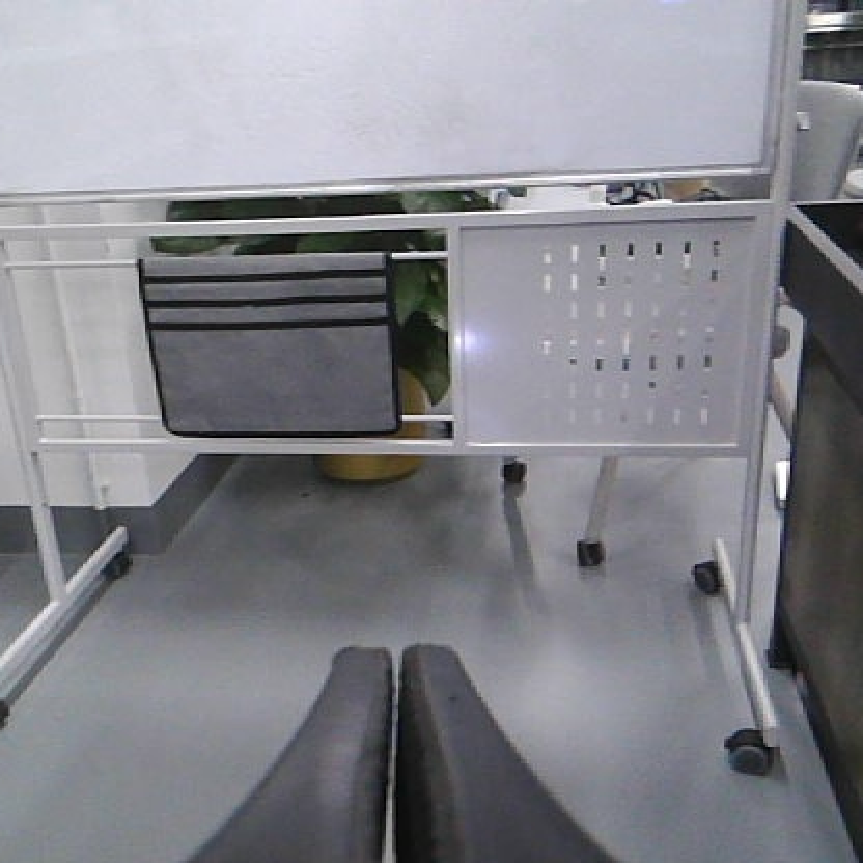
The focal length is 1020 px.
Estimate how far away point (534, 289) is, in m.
1.51
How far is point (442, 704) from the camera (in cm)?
10.0
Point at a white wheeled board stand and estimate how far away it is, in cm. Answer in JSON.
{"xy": [613, 326], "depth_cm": 151.4}
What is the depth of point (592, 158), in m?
1.42
